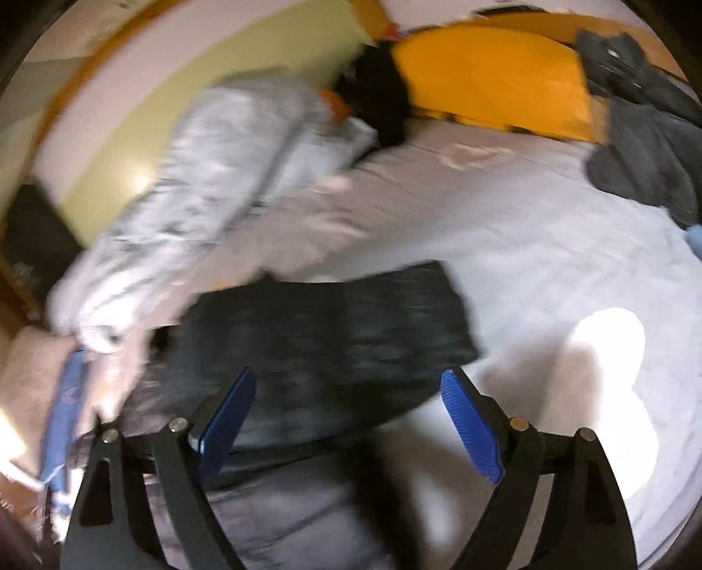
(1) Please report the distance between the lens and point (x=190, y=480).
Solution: 4.6 centimeters
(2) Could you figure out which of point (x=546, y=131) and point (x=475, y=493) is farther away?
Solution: Point (x=546, y=131)
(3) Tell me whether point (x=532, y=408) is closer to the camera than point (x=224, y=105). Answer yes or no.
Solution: Yes
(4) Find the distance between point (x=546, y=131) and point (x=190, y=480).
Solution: 56.1 centimeters
